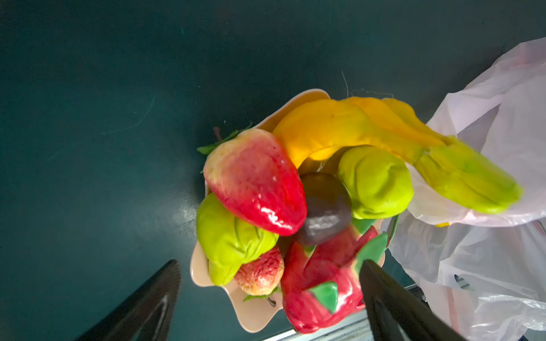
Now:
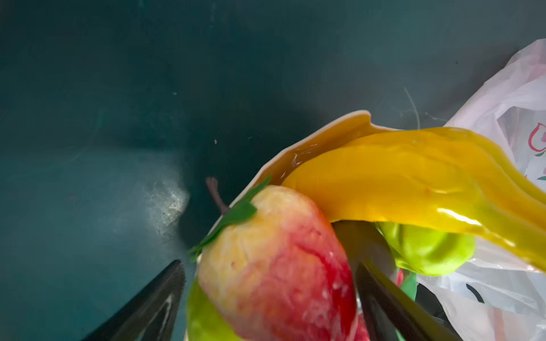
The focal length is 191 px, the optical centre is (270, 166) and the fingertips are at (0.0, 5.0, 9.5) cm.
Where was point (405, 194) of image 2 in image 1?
[321, 120]
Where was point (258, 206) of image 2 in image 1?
[238, 133]
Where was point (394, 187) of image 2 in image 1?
[316, 117]
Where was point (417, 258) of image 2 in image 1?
[368, 198]
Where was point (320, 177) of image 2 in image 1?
[283, 124]
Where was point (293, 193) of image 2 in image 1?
[263, 130]
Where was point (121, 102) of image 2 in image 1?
[166, 90]
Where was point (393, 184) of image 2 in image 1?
[316, 116]
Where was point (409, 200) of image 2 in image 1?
[324, 123]
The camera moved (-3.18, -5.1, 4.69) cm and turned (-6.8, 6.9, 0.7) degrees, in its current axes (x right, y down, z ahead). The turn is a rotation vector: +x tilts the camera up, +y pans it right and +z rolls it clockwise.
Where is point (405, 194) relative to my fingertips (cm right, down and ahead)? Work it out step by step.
In image 1: (321, 120)
Lens distortion: small
With the camera's turn undone = (321, 120) rotated by (6.8, -6.9, -0.7) degrees = (298, 96)
Disparity in x = 298 − 405 = -107 px
Pixels from centre = 298 − 270 = 28 px
Depth = (focal length × move right − pixels from centre × move ahead) / disparity = (191 × (-3.18) − 28 × 4.69) / (-107) = (-607.38 − 131.32) / (-107) = -738.7 / (-107) = 6.9 cm
Right of the camera = (x − centre x) × depth / focal length = (405 − 270) × 6.9 / 191 = 4.9 cm
Down from the camera = (y − centre y) × depth / focal length = (194 − 166) × 6.9 / 191 = 1.0 cm
Offset = (right, down, depth) − fingertips = (4.9, 1.0, 6.9) − (0.0, 5.0, 9.5) = (4.9, -4.0, -2.6) cm
Between the fingers? no
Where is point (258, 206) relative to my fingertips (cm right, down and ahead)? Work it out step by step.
In image 1: (238, 133)
Lens distortion: small
With the camera's turn undone = (238, 133) rotated by (6.8, -6.9, -0.7) degrees = (212, 108)
Disparity in y = 108 − 206 = -98 px
Pixels from centre = 108 − 166 = -58 px
Depth = (focal length × move down − pixels from centre × move ahead) / disparity = (191 × (-5.1) − (-58) × 4.69) / (-98) = (-974.1 − (-272.02)) / (-98) = -702.08 / (-98) = 7.2 cm
Right of the camera = (x − centre x) × depth / focal length = (258 − 270) × 7.2 / 191 = -0.5 cm
Down from the camera = (y − centre y) × depth / focal length = (206 − 166) × 7.2 / 191 = 1.5 cm
Offset = (right, down, depth) − fingertips = (-0.5, 1.5, 7.2) − (0.0, 5.0, 9.5) = (-0.5, -3.5, -2.3) cm
Between the fingers? no
